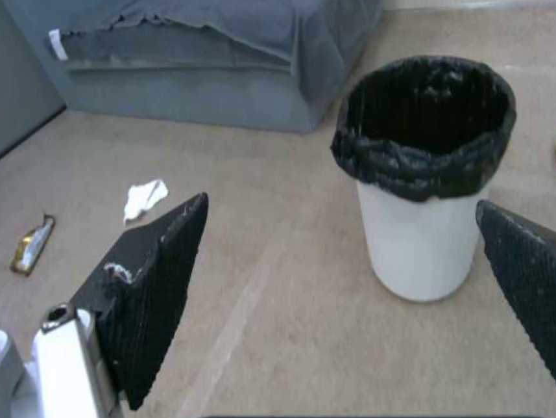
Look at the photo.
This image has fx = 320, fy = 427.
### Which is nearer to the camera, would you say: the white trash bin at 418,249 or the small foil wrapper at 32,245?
white trash bin

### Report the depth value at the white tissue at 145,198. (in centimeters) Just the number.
97.5

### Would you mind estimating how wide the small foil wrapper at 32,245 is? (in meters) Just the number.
0.066

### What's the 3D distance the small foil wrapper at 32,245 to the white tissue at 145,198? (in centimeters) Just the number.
34.4

